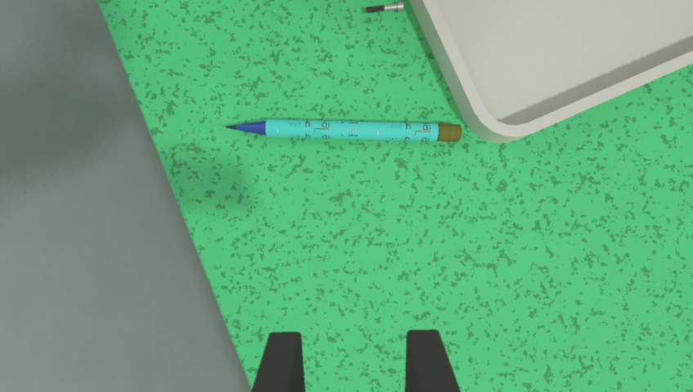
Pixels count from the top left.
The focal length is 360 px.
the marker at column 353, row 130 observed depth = 22.3 centimetres.
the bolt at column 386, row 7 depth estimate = 23.2 centimetres.
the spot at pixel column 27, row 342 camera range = 33.5 centimetres.
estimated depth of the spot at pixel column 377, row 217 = 23.1 centimetres.
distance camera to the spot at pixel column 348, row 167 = 23.3 centimetres.
